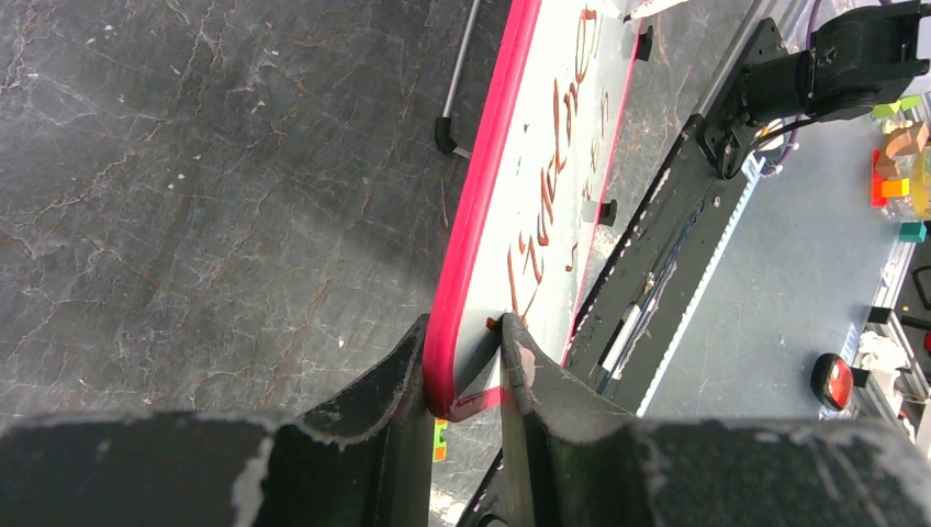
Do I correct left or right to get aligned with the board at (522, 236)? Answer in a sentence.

In this image, the board sits on the gripper's right.

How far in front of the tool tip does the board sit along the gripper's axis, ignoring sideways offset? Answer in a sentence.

Along the tool axis, the board sits beyond the tool tip by 1.6 centimeters.

